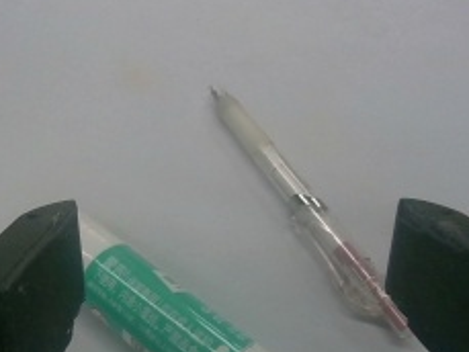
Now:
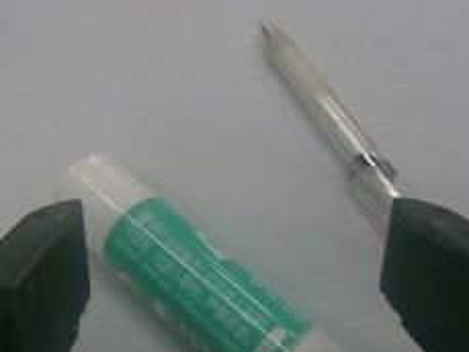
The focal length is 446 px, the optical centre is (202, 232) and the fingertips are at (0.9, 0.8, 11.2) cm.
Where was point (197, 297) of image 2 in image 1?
[156, 324]
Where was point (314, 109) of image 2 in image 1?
[257, 158]
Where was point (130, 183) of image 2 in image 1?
[98, 233]
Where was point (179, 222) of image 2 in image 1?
[140, 263]
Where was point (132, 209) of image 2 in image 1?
[100, 255]
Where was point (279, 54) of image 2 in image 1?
[227, 111]
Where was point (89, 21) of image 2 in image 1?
[64, 94]
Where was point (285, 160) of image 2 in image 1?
[235, 204]
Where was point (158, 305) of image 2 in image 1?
[126, 335]
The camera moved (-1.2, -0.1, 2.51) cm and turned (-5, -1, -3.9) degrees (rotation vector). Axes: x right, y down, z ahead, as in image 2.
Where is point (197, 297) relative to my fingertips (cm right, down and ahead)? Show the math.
Match in image 1: (156, 324)
Lens distortion: small
With the camera's turn undone = (156, 324) rotated by (5, 1, 3.9) degrees = (160, 281)
Shift in x = 160 - 197 = -37 px
Pixels from centre = 160 - 202 = -42 px
Depth = (focal length * move right - pixels from centre * move ahead) / shift = (446 * (-1.2) - (-42) * 2.51) / (-37) = (-535.2 - (-105.42)) / (-37) = -429.78 / (-37) = 11.6 cm
Right of the camera = (x - centre x) * depth / focal length = (197 - 202) * 11.6 / 446 = -0.1 cm
Down from the camera = (y - centre y) * depth / focal length = (297 - 232) * 11.6 / 446 = 1.7 cm
Offset = (right, down, depth) - fingertips = (-0.1, 1.7, 11.6) - (0.9, 0.8, 11.2) = (-1.0, 0.9, 0.4) cm
Is that point where the fingertips would close? yes
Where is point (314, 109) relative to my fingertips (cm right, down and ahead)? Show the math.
Match in image 1: (257, 158)
Lens distortion: small
With the camera's turn undone = (257, 158) rotated by (5, 1, 3.9) degrees = (272, 121)
Shift in x = 272 - 314 = -42 px
Pixels from centre = 272 - 202 = 70 px
Depth = (focal length * move right - pixels from centre * move ahead) / shift = (446 * (-1.2) - 70 * 2.51) / (-42) = (-535.2 - 175.7) / (-42) = -710.9 / (-42) = 16.9 cm
Right of the camera = (x - centre x) * depth / focal length = (314 - 202) * 16.9 / 446 = 4.2 cm
Down from the camera = (y - centre y) * depth / focal length = (109 - 232) * 16.9 / 446 = -4.7 cm
Offset = (right, down, depth) - fingertips = (4.2, -4.7, 16.9) - (0.9, 0.8, 11.2) = (3.3, -5.5, 5.7) cm
Is that point where the fingertips would close? no
